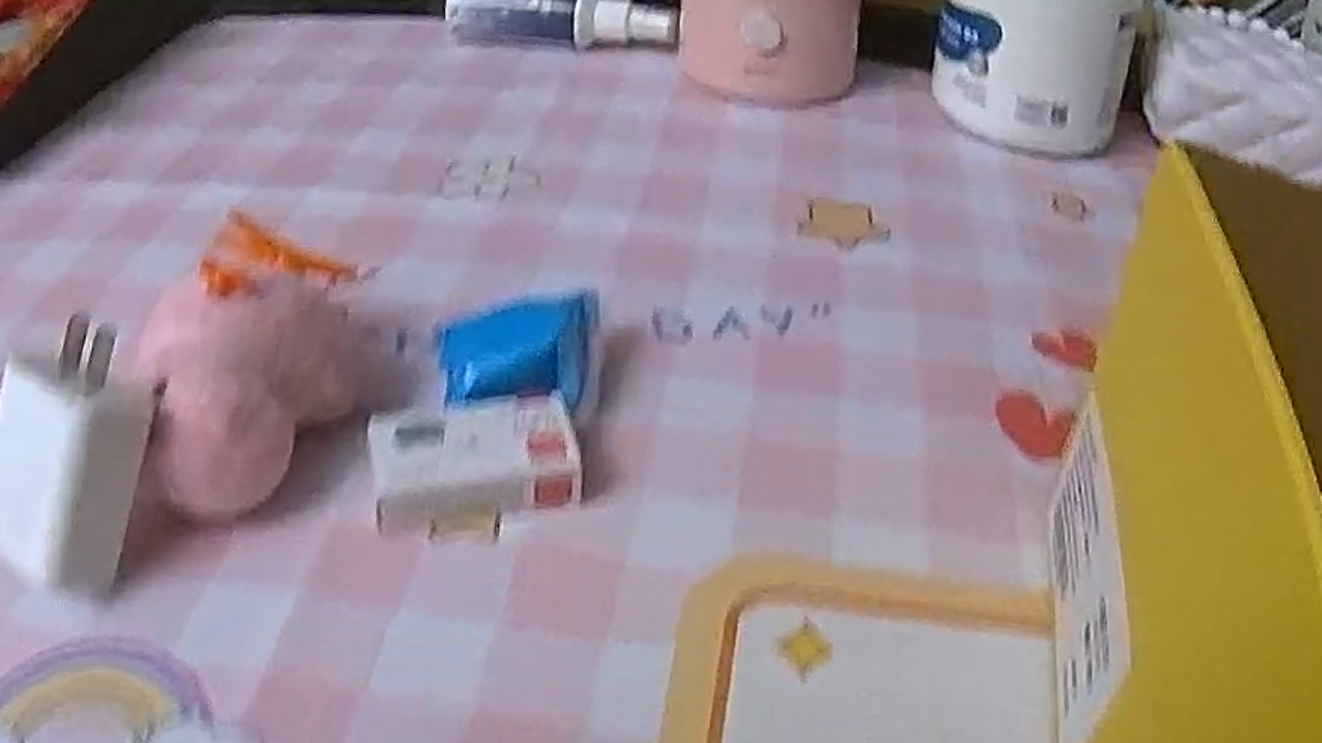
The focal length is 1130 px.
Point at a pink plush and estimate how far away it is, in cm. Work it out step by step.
Pixel: (260, 363)
Edges: (232, 292), (264, 502)
Size in the image = √((264 - 232)² + (502 - 292)²) = 212 px
Actual size ≈ 5.7 cm
Depth = focal length × actual size / size in the image = 1130 × 5.7 / 212 = 30.4 cm
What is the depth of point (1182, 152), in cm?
21.1
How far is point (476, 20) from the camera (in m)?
0.529
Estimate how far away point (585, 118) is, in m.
0.475
